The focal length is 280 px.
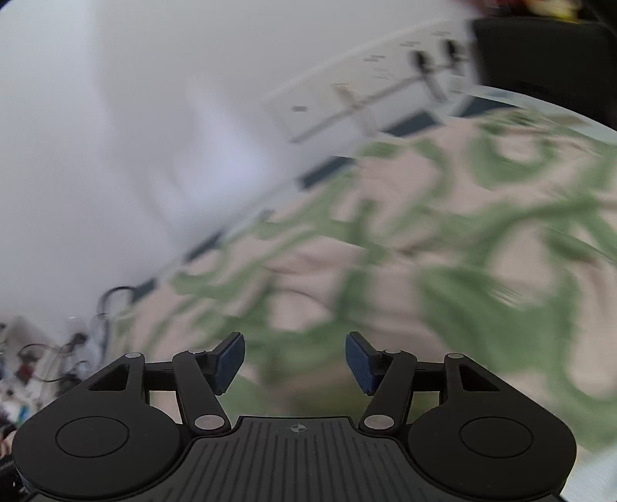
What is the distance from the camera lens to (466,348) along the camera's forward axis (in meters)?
0.165

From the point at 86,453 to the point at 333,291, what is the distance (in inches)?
9.89

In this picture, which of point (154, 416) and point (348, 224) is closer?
point (154, 416)

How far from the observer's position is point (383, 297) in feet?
0.779

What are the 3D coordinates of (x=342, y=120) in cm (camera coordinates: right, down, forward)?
(8.4, -26.5, 46.4)

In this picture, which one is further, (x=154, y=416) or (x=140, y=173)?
(x=140, y=173)

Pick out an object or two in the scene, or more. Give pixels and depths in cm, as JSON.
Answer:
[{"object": "socket panel", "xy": [370, 97], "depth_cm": 44.2}]

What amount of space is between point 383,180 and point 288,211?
0.156m

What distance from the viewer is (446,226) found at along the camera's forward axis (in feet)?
0.802

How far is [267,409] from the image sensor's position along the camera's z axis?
0.722ft

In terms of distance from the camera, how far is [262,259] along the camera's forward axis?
0.387 metres

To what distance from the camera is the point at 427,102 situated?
0.451 metres

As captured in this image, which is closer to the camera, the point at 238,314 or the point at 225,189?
the point at 238,314

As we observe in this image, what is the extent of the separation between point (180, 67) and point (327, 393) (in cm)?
50.4

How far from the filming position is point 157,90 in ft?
1.236

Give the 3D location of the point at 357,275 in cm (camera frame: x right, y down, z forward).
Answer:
(5.9, 0.7, 27.1)

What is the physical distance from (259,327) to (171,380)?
21.7cm

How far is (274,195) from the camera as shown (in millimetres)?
516
